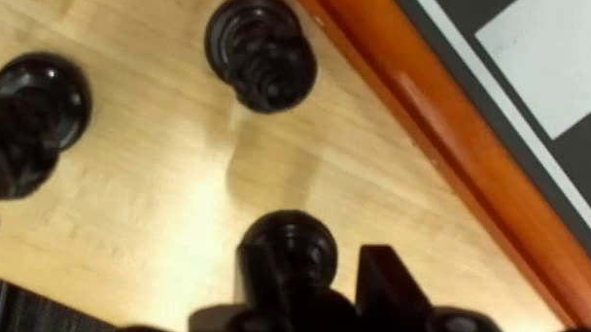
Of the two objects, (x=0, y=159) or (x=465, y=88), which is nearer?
(x=0, y=159)

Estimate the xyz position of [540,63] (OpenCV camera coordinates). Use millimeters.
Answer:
(65, -27, 206)

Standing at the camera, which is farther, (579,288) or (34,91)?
(579,288)

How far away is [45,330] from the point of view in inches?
51.30

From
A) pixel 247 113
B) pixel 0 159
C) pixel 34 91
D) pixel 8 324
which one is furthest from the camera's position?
pixel 8 324

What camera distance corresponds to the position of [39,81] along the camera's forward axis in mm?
197

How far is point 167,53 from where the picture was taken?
210 millimetres

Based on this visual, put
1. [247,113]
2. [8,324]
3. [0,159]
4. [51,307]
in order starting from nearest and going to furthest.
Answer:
[0,159], [247,113], [8,324], [51,307]

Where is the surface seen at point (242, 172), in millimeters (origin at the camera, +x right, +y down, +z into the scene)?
(-17, 2, 225)

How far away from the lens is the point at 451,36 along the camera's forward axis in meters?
0.201

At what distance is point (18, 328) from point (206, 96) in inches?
48.58

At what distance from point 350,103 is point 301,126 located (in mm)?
16

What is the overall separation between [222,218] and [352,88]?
0.057 metres

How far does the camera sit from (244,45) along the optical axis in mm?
165

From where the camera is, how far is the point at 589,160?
0.218 m

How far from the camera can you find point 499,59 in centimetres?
20.4

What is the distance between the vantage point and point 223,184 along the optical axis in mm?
226

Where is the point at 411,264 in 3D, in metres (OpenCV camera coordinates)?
(0.038, 0.033, 0.243)

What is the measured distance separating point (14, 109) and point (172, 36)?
2.43 inches

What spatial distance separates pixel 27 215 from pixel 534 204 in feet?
0.512

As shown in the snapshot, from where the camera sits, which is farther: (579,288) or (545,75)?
(579,288)

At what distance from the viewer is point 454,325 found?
12.9 cm
